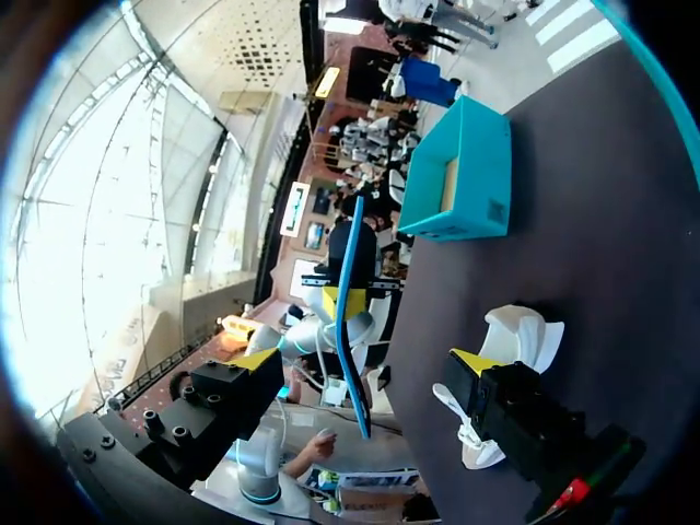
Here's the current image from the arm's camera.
- Q: distance between point (553, 200) and point (339, 85)? Use centimetres. Round it. Don't use digits.
- seven hundred thirty centimetres
- Tell me the distance from the viewpoint to point (459, 395). Use centimetres. Round it. Don't use digits.
- nine centimetres
- Depth check: is point (242, 163) in front of point (553, 200) from the camera's point of view?
- nope
- Point (410, 119): less than 900 centimetres from camera?
- yep
